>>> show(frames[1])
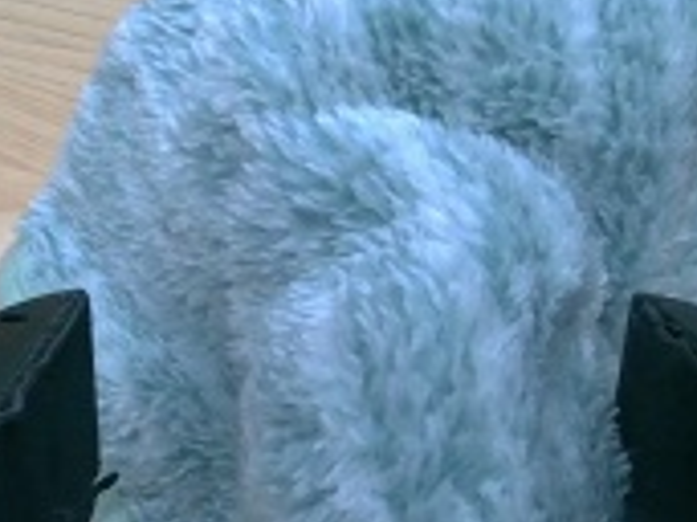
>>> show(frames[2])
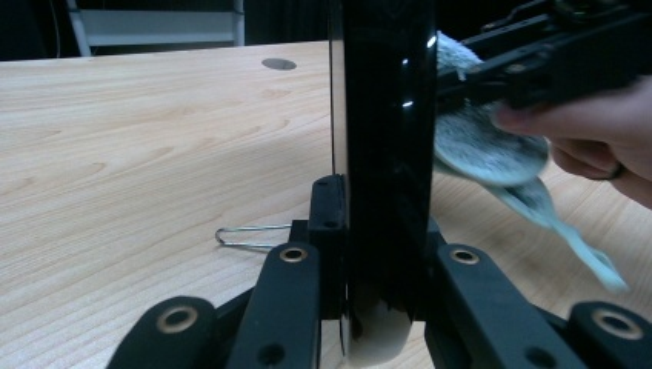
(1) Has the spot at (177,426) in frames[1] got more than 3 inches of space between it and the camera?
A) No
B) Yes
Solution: B
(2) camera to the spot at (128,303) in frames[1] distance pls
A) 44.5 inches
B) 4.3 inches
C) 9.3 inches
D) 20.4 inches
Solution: B
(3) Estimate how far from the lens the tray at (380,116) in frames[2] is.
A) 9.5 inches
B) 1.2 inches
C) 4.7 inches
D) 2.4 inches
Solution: D
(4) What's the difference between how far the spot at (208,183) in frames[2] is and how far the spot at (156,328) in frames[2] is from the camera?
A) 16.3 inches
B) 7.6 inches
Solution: B
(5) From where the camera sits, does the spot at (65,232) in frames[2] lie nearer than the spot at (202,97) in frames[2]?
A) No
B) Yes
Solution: B
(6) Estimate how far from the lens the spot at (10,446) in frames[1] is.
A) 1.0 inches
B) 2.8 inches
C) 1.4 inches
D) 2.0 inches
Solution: B
